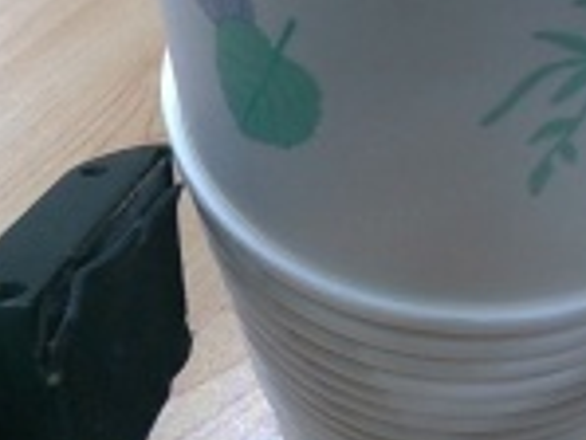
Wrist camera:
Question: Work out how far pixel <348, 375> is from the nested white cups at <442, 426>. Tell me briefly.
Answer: Straight-line distance, pixel <348, 375> to the nested white cups at <442, 426>: 13 millimeters.

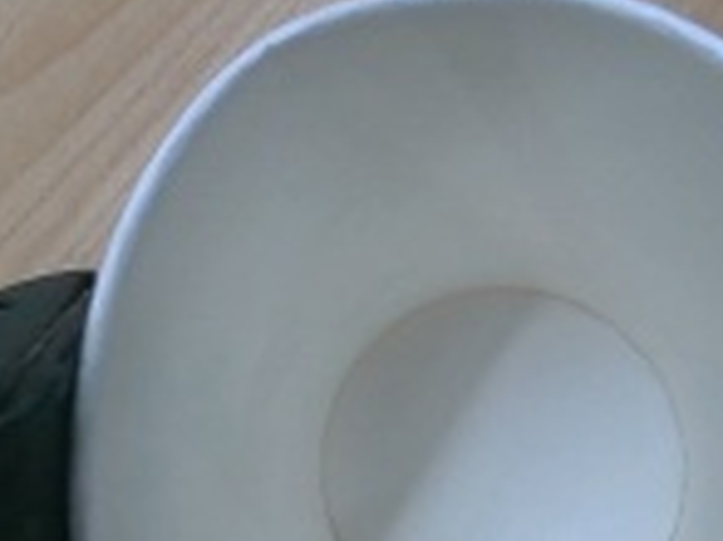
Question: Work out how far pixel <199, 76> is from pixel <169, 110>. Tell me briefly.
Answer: Straight-line distance, pixel <199, 76> to pixel <169, 110>: 8 millimeters.

